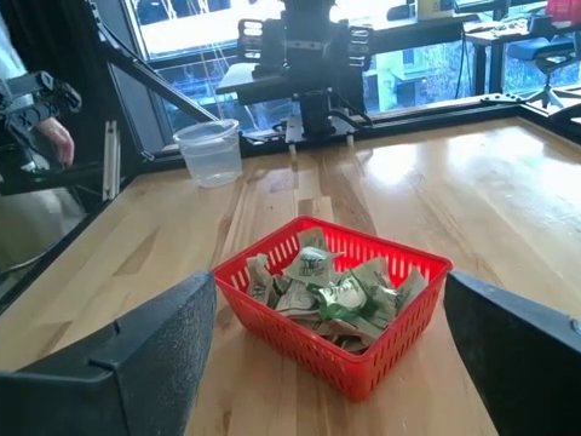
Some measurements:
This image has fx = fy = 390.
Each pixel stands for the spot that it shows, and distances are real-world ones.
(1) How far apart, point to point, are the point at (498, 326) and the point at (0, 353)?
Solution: About 43.1 cm.
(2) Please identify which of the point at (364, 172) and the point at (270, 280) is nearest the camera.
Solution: Should be the point at (270, 280).
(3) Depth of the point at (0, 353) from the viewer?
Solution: The camera is 36.3 cm from the point at (0, 353).
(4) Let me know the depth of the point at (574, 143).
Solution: It's 55.8 cm away.
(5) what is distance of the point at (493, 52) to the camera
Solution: 248.7 cm or so.
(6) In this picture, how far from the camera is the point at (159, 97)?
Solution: That's 78.5 cm.
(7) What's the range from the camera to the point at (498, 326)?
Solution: It's about 8.1 cm away.
